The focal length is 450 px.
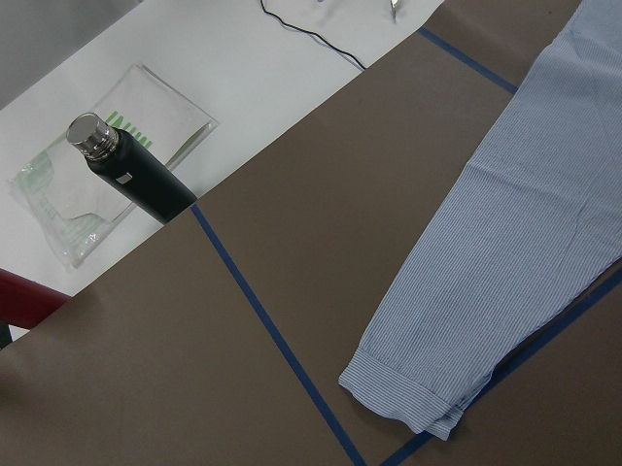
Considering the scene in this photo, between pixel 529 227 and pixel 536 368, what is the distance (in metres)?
0.143

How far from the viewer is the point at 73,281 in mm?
760

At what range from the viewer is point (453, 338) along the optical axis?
0.445 metres

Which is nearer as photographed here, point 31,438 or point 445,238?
point 445,238

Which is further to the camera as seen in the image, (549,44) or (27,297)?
(27,297)

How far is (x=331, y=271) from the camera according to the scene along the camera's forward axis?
1.696ft

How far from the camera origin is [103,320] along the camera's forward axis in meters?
0.582

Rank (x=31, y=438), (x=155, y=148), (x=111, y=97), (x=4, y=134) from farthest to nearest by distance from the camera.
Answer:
(x=4, y=134) → (x=111, y=97) → (x=155, y=148) → (x=31, y=438)

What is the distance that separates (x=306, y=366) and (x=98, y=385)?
263 millimetres

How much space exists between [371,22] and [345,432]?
2.263 ft

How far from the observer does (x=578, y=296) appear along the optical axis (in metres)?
0.430

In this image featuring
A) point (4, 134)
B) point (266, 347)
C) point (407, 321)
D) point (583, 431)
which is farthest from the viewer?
point (4, 134)

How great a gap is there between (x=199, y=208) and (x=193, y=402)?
0.820ft

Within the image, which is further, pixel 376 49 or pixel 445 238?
pixel 376 49

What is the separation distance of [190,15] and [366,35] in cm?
42.3

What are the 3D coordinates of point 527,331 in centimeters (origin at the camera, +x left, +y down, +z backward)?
(-20.4, 9.1, -42.8)

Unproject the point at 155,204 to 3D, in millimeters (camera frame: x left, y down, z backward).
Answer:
(225, -45, -655)

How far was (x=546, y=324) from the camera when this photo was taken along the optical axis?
428 mm

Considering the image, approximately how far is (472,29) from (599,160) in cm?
24.8

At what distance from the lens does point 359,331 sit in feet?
1.573

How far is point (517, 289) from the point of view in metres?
0.448

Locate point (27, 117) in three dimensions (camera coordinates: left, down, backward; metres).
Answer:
(0.632, -0.263, -1.003)

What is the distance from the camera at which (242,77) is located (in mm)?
853
